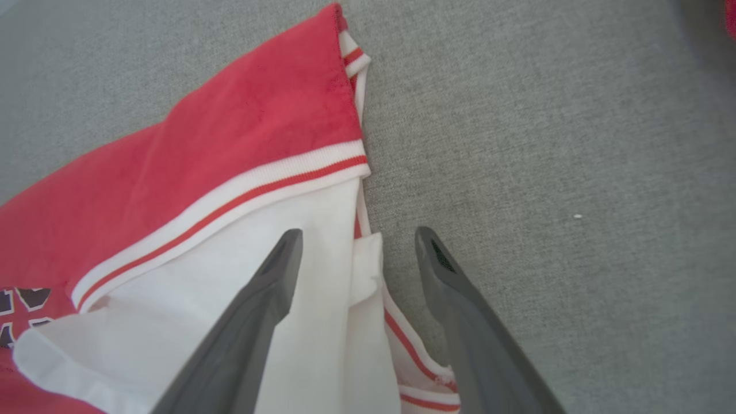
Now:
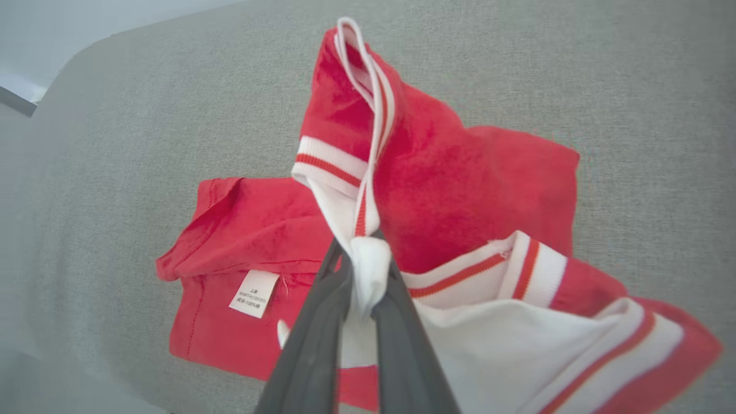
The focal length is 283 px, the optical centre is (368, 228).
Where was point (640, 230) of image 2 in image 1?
[495, 99]
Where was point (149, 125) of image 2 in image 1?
out of view
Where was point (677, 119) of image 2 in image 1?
out of view
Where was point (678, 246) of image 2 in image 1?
[556, 104]
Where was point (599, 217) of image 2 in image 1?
[435, 100]
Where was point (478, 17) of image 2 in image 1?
out of view
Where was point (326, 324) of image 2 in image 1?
on the gripper
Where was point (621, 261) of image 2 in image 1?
[479, 154]
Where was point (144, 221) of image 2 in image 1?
out of view
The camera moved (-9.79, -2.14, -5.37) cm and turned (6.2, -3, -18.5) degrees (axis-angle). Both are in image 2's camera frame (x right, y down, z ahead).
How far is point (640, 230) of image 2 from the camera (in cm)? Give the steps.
In image 1: (495, 99)
Lens distortion: too large to triangulate
Depth ≈ 16.9 cm
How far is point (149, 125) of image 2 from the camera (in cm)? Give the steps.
In image 1: out of view, so can't triangulate
Depth ≈ 30.4 cm
